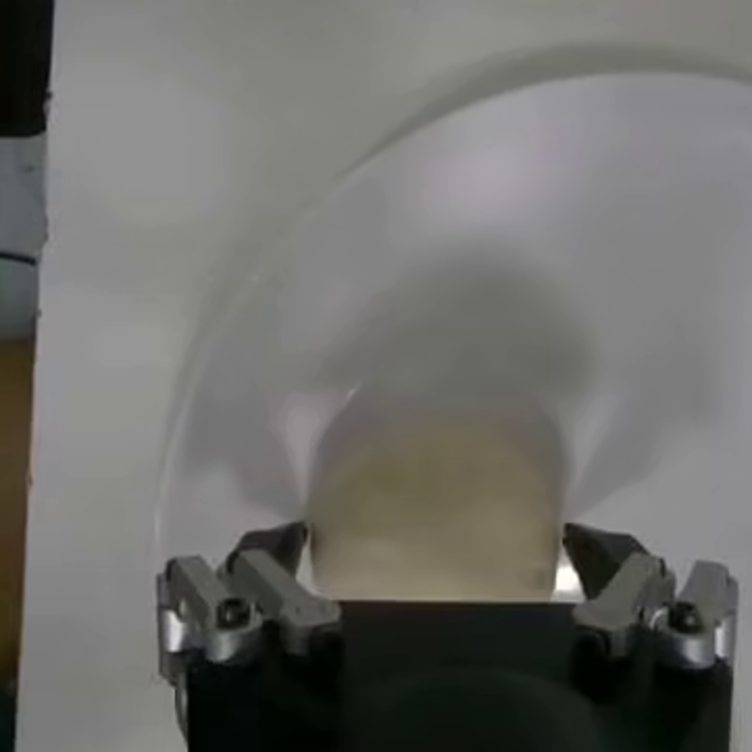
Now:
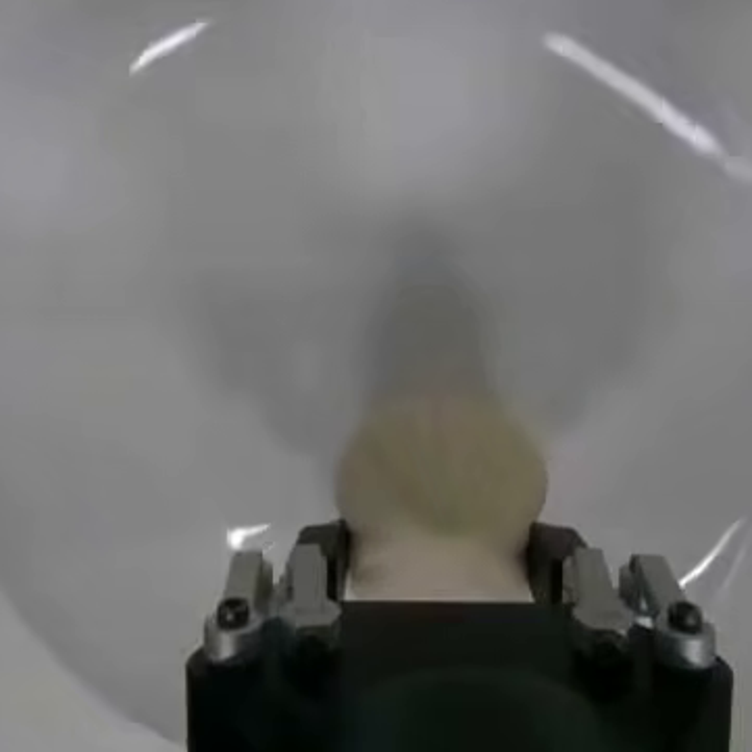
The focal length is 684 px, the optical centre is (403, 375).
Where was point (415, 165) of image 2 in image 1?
[686, 370]
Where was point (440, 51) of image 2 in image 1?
[730, 246]
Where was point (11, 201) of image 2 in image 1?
[251, 383]
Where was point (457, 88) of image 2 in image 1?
[743, 288]
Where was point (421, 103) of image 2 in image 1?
[701, 301]
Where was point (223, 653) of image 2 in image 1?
on the gripper
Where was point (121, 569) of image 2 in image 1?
out of view
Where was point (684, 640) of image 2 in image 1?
on the gripper
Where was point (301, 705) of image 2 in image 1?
on the gripper
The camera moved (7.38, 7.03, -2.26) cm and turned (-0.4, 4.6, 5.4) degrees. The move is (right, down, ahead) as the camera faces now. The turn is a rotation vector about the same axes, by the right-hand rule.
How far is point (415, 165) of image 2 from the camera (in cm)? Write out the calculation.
Match in image 1: (686, 370)
Lens distortion: small
With the camera's turn undone = (686, 370) rotated by (0.4, -4.6, -5.4) degrees = (622, 342)
Disparity in x = 622 - 415 = 207 px
Pixels from centre = 622 - 403 = 219 px
Depth = (focal length * move right - pixels from centre * move ahead) / disparity = (684 * 7.38 - 219 * (-2.26)) / 207 = (5047.92 - (-494.94)) / 207 = 5542.86 / 207 = 26.8 cm
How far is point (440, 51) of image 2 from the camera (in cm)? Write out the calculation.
Match in image 1: (730, 246)
Lens distortion: small
With the camera's turn undone = (730, 246) rotated by (0.4, -4.6, -5.4) degrees = (652, 219)
Disparity in x = 652 - 440 = 212 px
Pixels from centre = 652 - 403 = 249 px
Depth = (focal length * move right - pixels from centre * move ahead) / disparity = (684 * 7.38 - 249 * (-2.26)) / 212 = (5047.92 - (-562.74)) / 212 = 5610.66 / 212 = 26.5 cm
